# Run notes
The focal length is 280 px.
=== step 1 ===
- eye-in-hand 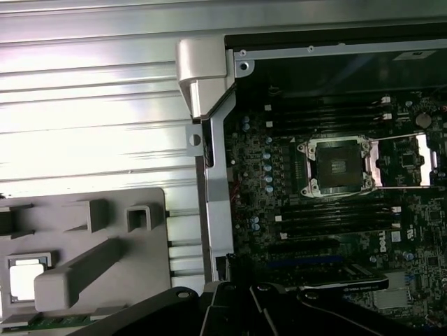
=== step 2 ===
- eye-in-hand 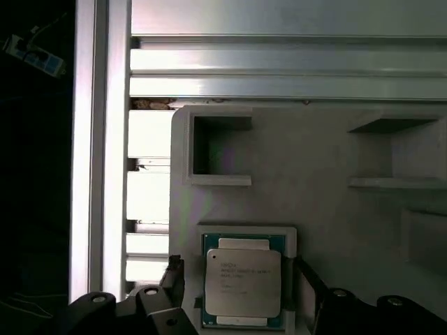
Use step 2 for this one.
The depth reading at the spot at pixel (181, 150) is 6.7 inches.
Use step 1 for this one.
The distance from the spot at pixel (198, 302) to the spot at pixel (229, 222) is 3.6 inches.
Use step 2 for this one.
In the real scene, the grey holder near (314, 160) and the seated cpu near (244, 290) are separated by 3.4 inches, point to point.
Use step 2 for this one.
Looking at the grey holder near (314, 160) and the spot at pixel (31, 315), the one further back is the spot at pixel (31, 315).
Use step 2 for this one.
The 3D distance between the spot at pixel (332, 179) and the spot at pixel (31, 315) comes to 50.0 inches.
